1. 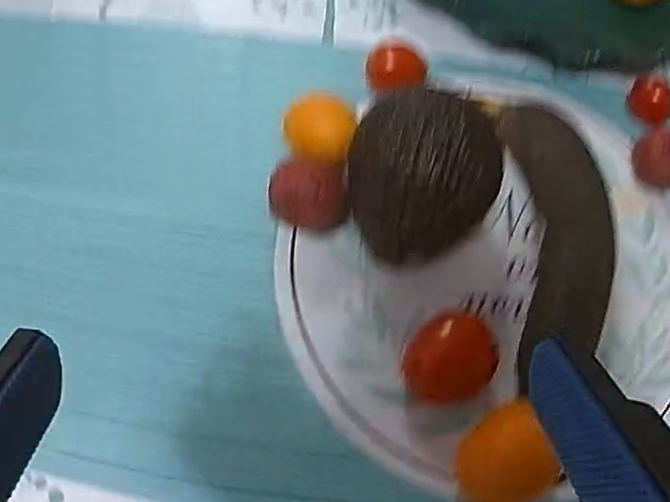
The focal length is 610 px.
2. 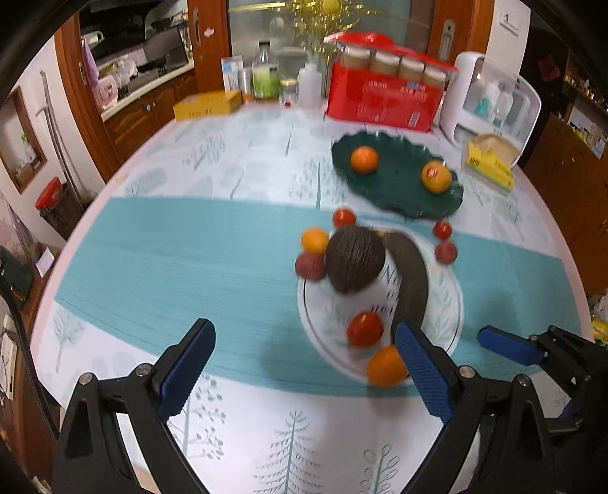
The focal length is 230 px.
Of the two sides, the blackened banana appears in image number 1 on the right.
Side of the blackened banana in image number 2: right.
